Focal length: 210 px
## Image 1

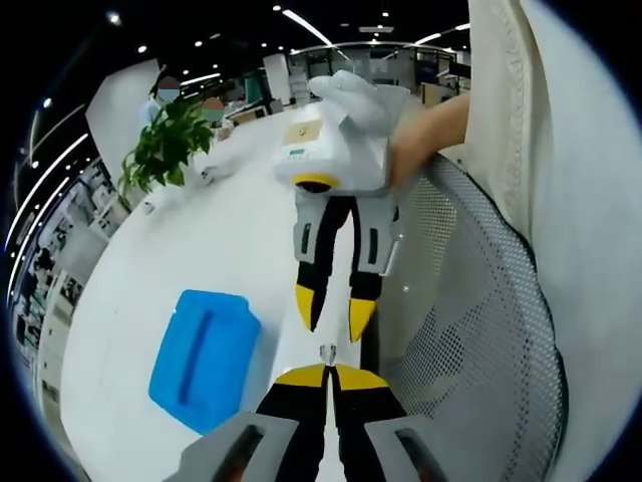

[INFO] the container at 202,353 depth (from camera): 234 millimeters
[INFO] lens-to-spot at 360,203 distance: 155 millimeters
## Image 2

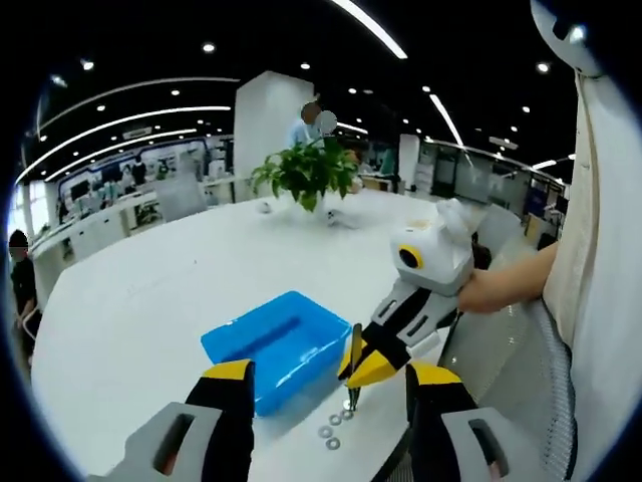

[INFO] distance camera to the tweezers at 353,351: 191 millimeters
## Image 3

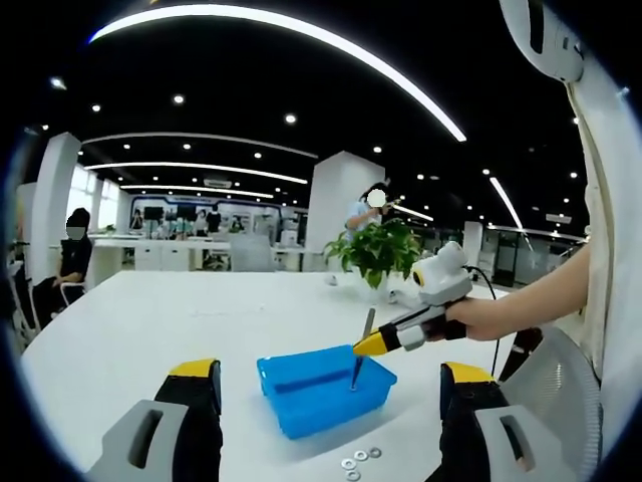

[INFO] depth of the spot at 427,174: 3817 millimeters
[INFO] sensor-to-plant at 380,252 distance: 767 millimeters
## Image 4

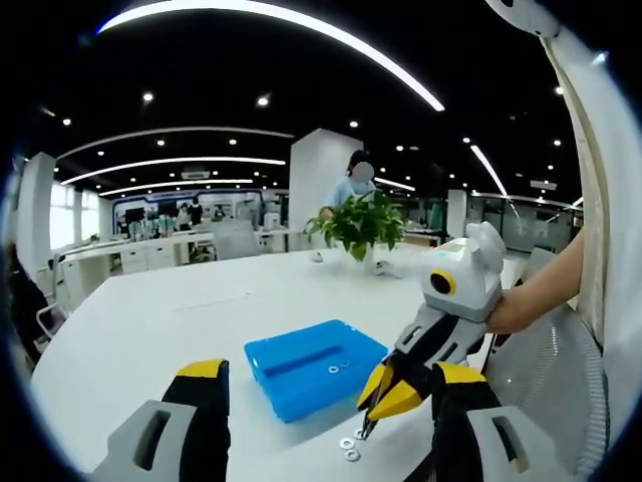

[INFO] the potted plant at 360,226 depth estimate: 749 millimeters
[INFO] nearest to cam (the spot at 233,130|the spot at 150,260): the spot at 150,260
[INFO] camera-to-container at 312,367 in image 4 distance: 297 millimeters
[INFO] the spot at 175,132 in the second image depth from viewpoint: 2959 millimeters
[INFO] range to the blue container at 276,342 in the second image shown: 292 millimeters
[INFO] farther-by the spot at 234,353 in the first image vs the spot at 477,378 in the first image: 73 millimeters
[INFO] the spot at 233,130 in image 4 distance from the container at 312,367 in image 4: 4010 millimeters
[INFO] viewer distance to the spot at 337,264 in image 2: 527 millimeters
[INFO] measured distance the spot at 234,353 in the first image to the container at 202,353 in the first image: 90 millimeters
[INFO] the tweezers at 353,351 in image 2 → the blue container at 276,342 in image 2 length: 149 millimeters
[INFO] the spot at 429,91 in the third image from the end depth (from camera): 2516 millimeters
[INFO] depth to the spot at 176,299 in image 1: 306 millimeters
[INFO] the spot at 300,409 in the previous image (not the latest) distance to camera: 235 millimeters
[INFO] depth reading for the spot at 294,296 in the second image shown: 325 millimeters
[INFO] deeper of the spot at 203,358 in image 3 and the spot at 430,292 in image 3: the spot at 203,358 in image 3
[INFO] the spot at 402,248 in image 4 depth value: 1556 millimeters
